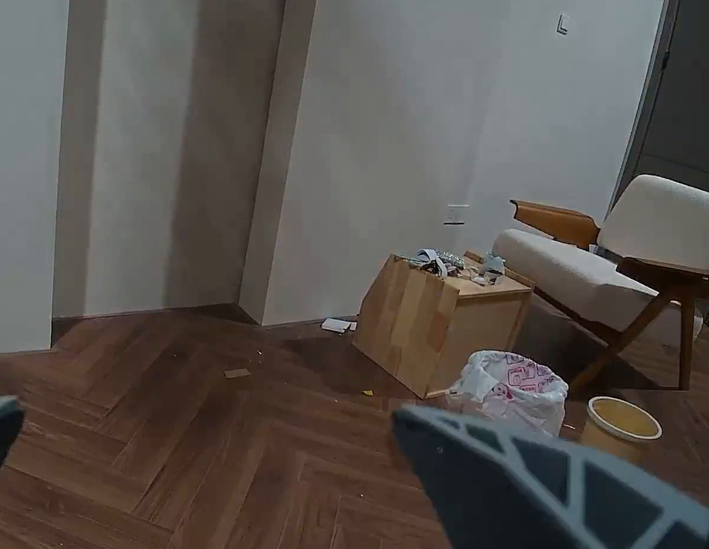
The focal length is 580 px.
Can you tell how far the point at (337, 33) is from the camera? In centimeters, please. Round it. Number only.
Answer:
193
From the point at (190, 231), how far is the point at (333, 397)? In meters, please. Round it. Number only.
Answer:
0.79
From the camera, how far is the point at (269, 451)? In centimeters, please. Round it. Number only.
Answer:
150
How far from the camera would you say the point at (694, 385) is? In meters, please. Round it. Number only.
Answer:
2.62
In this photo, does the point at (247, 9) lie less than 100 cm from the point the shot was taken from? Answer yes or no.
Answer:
no
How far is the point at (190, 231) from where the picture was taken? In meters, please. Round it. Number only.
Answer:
2.06
